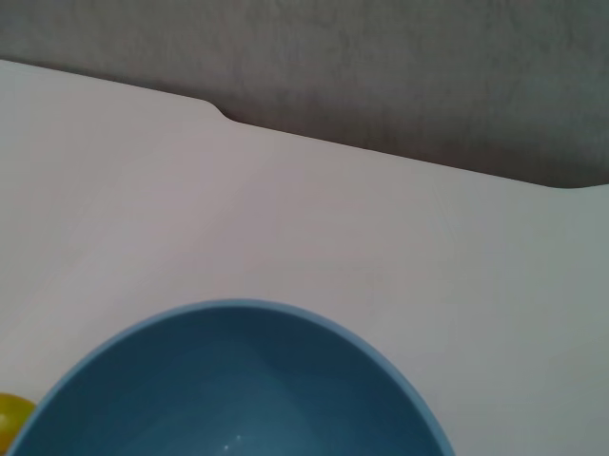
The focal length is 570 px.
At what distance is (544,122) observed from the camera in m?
0.465

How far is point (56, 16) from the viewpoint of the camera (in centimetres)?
61.4

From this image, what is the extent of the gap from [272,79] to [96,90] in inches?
8.83

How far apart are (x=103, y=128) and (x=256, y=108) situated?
157 millimetres

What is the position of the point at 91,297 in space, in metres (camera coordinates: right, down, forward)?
(-0.158, 0.050, 0.419)

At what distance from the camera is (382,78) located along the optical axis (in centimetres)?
49.9

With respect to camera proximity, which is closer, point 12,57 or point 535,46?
point 535,46

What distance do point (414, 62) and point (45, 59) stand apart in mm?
446

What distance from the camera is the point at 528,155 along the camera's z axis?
1.614 feet

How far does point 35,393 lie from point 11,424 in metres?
0.034

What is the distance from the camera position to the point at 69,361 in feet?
1.243

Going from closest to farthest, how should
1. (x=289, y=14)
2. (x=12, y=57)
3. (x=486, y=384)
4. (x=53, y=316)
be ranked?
(x=486, y=384), (x=53, y=316), (x=289, y=14), (x=12, y=57)

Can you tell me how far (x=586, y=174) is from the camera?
0.482m

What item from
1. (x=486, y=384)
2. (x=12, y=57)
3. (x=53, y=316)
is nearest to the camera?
(x=486, y=384)

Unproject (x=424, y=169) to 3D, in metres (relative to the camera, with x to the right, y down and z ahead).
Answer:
(0.098, -0.052, 0.496)

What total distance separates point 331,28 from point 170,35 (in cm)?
17.5

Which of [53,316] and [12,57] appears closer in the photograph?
[53,316]

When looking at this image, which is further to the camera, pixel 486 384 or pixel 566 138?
pixel 566 138

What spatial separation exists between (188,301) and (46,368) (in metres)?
0.099

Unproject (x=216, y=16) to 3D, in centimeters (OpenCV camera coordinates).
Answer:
(-8.6, -19.4, 52.7)

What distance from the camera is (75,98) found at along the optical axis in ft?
2.103

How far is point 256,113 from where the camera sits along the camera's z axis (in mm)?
594

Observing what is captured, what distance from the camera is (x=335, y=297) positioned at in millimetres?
399
